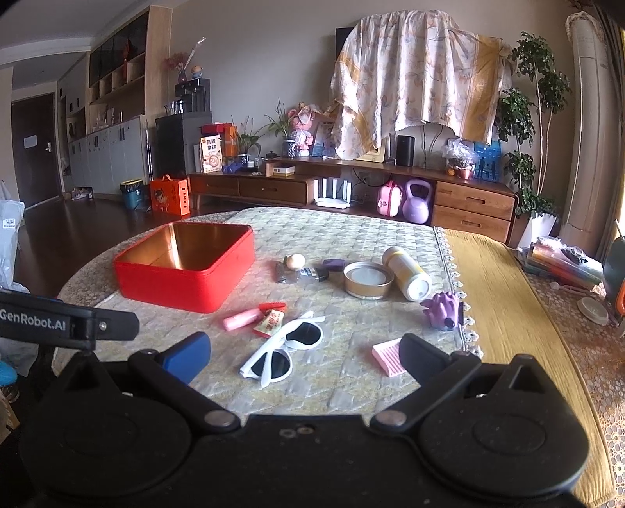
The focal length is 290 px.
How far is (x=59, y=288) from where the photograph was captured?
130.1cm

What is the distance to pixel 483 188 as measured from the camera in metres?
1.42

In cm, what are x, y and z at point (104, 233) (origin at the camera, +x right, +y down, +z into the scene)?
(-173.9, -28.6, 205.7)

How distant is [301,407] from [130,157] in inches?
132.67

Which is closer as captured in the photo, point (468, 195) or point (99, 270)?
point (99, 270)

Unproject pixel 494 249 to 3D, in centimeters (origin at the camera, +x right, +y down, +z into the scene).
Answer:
(44.4, -4.2, 58.5)

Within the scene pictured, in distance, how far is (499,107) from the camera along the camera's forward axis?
128.6 centimetres

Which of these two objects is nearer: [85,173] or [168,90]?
[168,90]

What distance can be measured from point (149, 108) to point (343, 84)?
6.781 ft

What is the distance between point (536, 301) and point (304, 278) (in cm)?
41.8

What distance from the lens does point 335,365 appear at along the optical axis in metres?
0.30

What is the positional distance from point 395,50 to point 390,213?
1.13 metres

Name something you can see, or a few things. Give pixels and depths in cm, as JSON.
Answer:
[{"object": "empty red tin box", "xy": [183, 279], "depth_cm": 35.5}, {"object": "pink tube", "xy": [242, 319], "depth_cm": 34.9}, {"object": "gold round lid", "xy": [367, 279], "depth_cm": 42.7}, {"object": "pink ridged block", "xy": [386, 358], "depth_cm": 30.0}, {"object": "red snack packet", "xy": [270, 322], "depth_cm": 33.9}, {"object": "purple toy", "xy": [443, 310], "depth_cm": 32.3}]

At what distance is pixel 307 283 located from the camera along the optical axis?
17.78 inches

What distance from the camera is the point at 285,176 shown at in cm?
199.5

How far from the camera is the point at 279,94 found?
2.04m

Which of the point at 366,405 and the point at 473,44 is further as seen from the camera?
the point at 473,44

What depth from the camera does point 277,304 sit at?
14.40 inches
